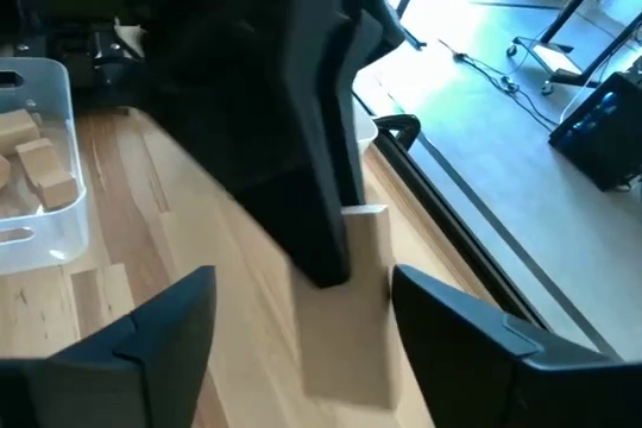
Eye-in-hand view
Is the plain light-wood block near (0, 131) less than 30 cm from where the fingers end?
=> no
